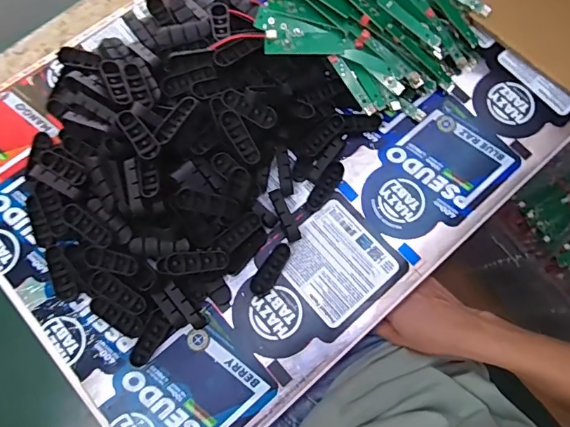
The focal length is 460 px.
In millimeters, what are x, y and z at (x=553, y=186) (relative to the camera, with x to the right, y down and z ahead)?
(433, -44, 739)

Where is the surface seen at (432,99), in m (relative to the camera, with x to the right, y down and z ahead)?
(0.138, -0.107, 0.429)

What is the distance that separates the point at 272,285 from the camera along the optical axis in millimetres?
378

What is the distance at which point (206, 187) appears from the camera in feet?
1.196

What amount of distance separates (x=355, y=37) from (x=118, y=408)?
0.361 m

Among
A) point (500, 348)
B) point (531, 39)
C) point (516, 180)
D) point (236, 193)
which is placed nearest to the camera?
point (236, 193)

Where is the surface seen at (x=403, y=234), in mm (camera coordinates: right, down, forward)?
(101, 18, 393)

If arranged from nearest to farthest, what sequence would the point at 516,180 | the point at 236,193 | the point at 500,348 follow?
the point at 236,193 → the point at 516,180 → the point at 500,348

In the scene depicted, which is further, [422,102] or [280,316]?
[422,102]

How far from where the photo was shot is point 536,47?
592mm

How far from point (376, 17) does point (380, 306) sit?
0.804 ft

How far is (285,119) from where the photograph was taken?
0.407 m

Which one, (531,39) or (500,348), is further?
(531,39)

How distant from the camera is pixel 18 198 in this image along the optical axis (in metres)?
0.394

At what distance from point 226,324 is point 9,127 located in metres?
0.261

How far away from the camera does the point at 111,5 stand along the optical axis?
460mm

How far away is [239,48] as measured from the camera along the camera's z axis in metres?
0.403

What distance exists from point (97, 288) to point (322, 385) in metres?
0.273

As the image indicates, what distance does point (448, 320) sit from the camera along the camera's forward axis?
487mm

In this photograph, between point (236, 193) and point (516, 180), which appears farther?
point (516, 180)

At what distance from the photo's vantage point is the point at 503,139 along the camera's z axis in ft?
1.377

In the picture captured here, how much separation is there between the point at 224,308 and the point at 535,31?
519 millimetres

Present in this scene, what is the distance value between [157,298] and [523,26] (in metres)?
0.557
